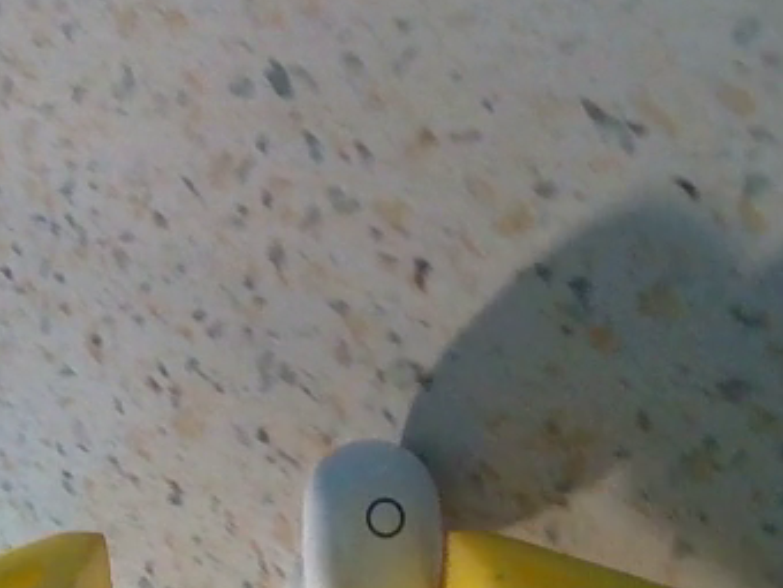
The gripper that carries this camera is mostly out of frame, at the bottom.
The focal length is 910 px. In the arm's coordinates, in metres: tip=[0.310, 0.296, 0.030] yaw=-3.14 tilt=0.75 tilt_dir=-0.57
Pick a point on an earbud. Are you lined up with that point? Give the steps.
Earbud: pixel (374, 543)
Where the gripper would land if lowered vertically: (311, 558)
Gap right in the image ≈ 0.006 m
Gap up in the image ≈ 0.003 m
Image right, in the arm's axes = (cos(yaw), sin(yaw)) = (cos(-3.14), sin(-3.14)) = (-1.000, -0.002)
Image up, in the arm's axes = (-sin(yaw), cos(yaw)) = (0.002, -1.000)
Move = gap right × image right + gap up × image up = 0.006 × (-1.000, -0.002) + 0.003 × (0.002, -1.000) = (-0.006, -0.003) m
Goal = tip + move = (0.310, 0.296) + (-0.006, -0.003) = (0.304, 0.293) m
Distance to move = √((-0.006)² + (-0.003)²) = 0.007 m
Lined up (within 0.02 m)? 0.007 < 0.02, so yes
